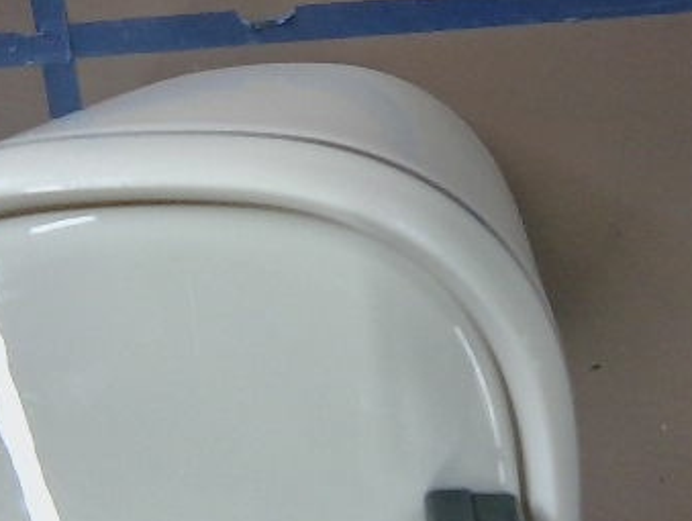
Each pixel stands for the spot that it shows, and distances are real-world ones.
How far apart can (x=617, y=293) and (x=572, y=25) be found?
0.080 m

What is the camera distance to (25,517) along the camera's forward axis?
6.17 inches

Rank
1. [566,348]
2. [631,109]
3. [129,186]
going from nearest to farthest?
[129,186], [631,109], [566,348]

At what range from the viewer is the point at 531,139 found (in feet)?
0.863

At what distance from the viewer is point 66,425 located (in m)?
0.150

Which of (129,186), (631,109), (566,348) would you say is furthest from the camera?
(566,348)

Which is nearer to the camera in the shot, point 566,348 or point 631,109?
point 631,109

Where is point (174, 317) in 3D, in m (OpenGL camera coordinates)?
(-0.025, -0.008, -0.141)

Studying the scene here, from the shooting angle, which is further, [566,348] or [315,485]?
[566,348]

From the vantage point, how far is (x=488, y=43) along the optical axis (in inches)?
10.05

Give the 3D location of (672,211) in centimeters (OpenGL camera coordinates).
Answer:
(9.4, 1.4, -26.5)

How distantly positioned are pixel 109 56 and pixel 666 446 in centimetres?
20.3

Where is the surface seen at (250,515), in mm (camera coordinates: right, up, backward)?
(-15, -40, -152)

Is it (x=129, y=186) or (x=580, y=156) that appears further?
(x=580, y=156)

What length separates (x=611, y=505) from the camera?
0.299 m

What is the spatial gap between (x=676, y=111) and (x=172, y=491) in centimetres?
17.5

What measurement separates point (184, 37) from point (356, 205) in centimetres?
15.0

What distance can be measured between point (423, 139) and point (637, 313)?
10.1 centimetres

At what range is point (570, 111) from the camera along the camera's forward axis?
259mm

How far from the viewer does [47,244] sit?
0.456ft

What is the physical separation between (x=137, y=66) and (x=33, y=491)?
0.147 meters

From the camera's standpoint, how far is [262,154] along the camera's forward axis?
13.6cm

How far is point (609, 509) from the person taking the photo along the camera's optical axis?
0.300m
